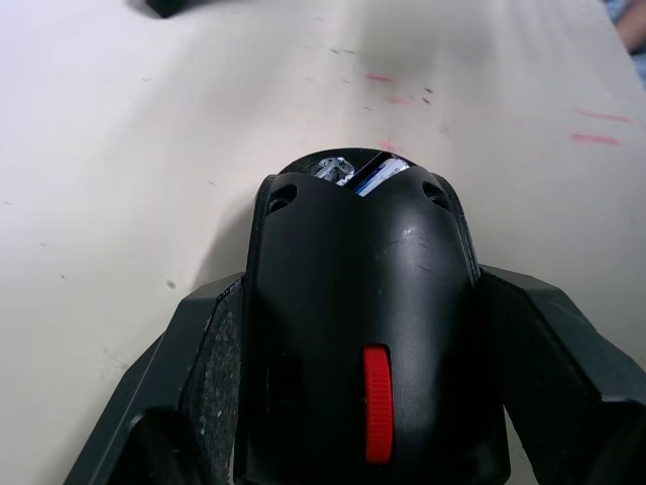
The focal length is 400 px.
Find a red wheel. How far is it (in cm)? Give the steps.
Location: (374, 401)
Edges: (376, 345), (380, 464)
Size in the image = √((380 - 376)² + (464 - 345)²) = 119 px
Physical size ≈ 2.0 cm
Depth = focal length · physical size / size in the image = 400 · 2.0 / 119 = 6.7 cm
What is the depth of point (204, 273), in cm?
12.1
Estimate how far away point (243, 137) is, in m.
0.161
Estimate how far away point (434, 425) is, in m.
0.073
